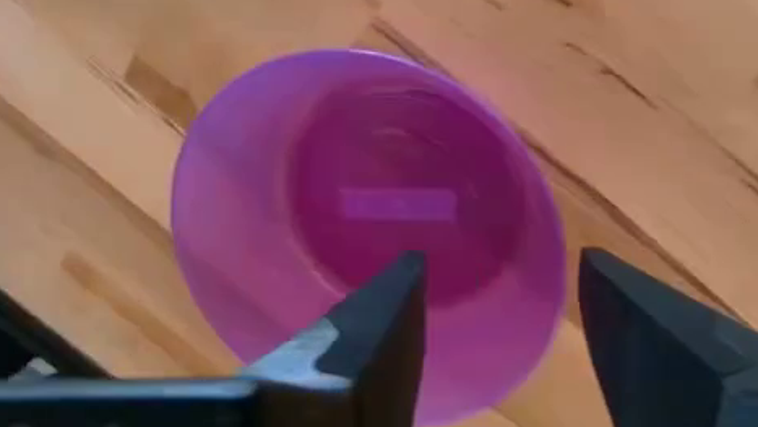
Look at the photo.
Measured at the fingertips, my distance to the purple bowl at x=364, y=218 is 86 millimeters.
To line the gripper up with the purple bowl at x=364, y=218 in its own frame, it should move 43 millimeters left and 21 millimeters down.
